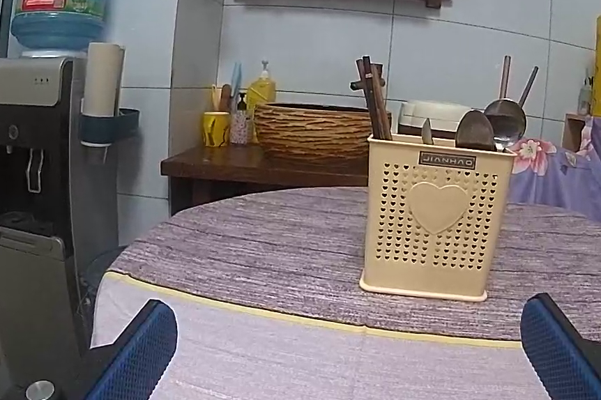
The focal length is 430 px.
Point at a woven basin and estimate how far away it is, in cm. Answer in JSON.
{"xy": [291, 129], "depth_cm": 104.4}
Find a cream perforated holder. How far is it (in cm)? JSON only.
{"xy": [435, 198], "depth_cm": 39.5}
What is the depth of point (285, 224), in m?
0.612
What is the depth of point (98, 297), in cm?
34.2
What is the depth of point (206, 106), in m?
1.327
